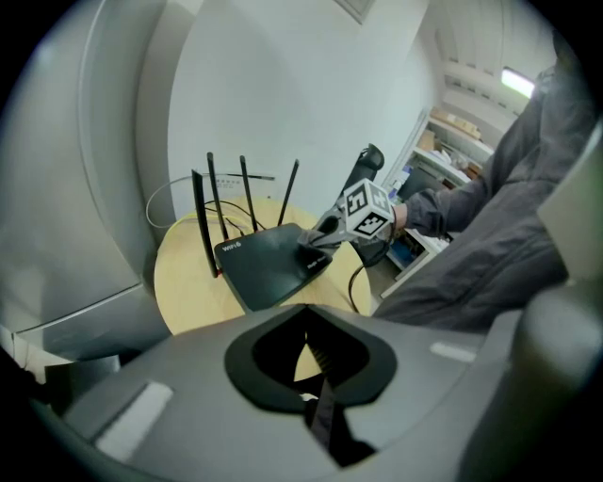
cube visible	Yes.
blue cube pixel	No blue cube visible.
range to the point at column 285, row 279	28.0 cm.
